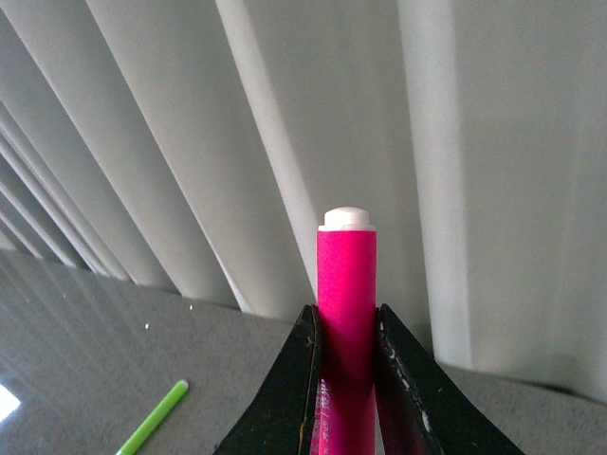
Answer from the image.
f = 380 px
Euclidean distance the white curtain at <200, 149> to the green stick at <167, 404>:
0.309 m
